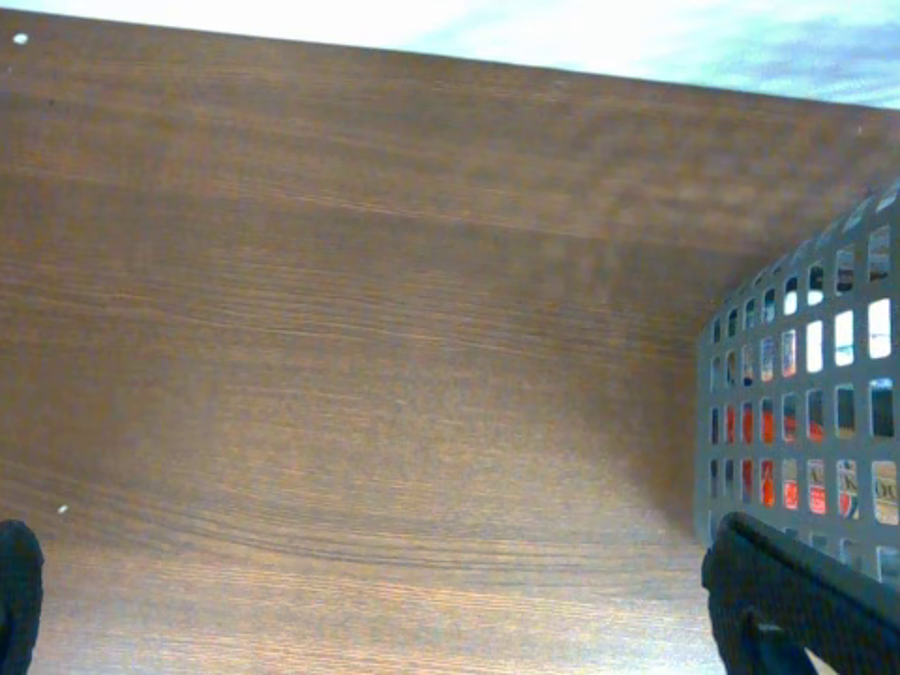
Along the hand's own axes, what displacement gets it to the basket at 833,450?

Measured from the fingertips in the gripper's frame, the basket at 833,450 lies 210 mm to the right, 107 mm down and 171 mm forward.

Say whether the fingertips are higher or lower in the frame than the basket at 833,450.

In the frame, the fingertips appear lower than the basket at 833,450.

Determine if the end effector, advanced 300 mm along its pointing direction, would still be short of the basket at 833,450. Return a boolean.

false

